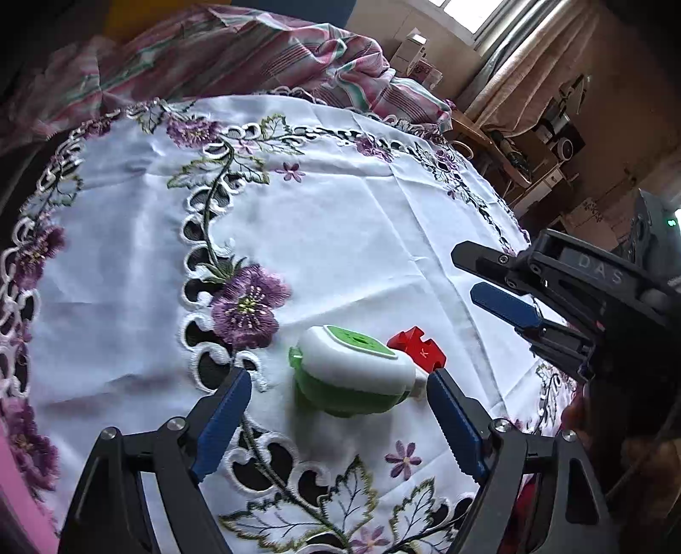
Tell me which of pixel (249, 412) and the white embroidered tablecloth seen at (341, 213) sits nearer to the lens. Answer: pixel (249, 412)
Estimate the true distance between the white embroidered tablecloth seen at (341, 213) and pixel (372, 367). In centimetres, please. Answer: 16.0 centimetres
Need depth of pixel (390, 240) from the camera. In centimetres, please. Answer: 24.7 centimetres
